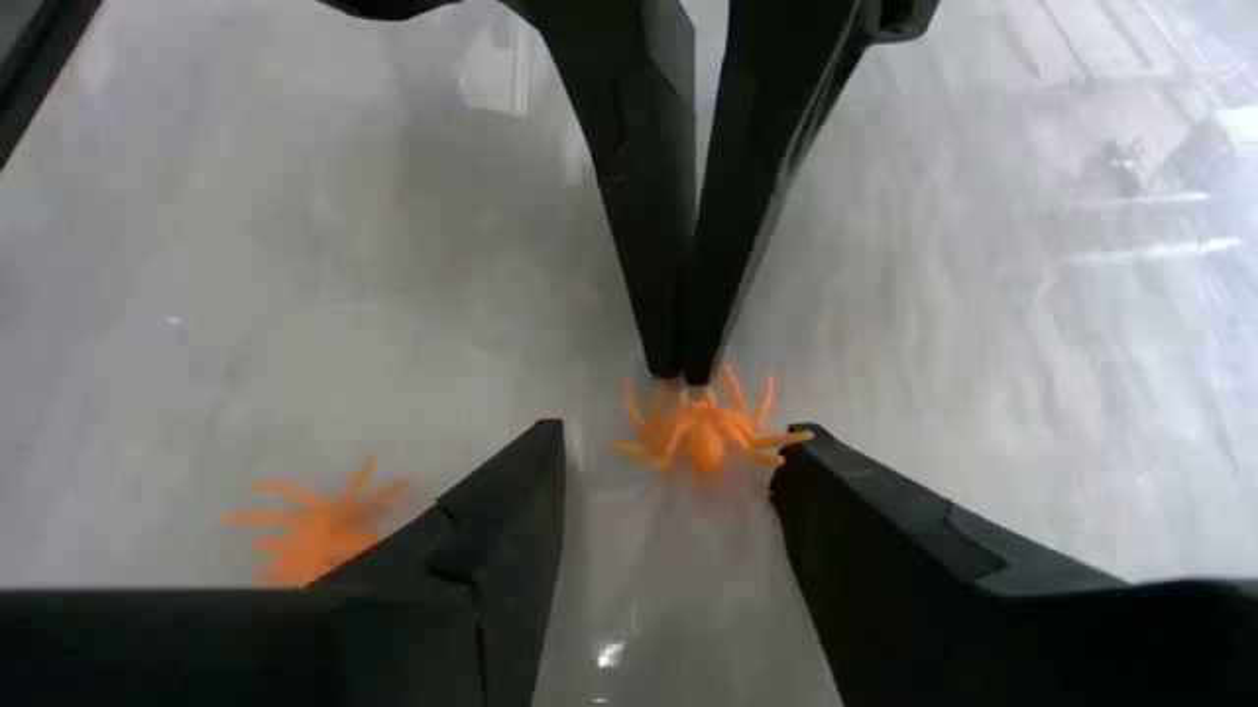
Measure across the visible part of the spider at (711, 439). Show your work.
Real size ≈ 1.4 cm
Endpoints: (704, 389), (717, 474)
Size in the image = √((717 - 704)² + (474 - 389)²) = 86 px
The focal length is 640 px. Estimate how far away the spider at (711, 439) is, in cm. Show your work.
Depth = focal length · real size / size in the image = 640 · 1.4 / 86 = 10.4 cm
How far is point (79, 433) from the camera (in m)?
0.11
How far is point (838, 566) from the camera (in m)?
0.08
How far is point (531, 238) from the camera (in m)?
0.12
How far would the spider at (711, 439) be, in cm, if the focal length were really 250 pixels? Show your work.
Depth = focal length · real size / size in the image = 250 · 1.4 / 86 = 4.1 cm
